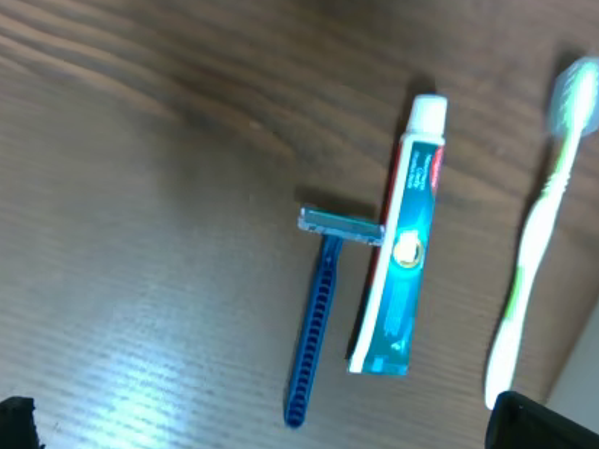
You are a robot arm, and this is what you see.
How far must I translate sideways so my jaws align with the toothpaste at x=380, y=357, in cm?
6.8 cm to the right.
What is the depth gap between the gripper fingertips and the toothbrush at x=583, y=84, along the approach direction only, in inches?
6.9 in.
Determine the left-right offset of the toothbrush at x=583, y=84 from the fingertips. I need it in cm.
16.5 cm to the right.
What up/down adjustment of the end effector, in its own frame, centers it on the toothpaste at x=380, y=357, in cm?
8.7 cm down.
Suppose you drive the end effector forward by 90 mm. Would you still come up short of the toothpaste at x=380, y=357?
Yes.
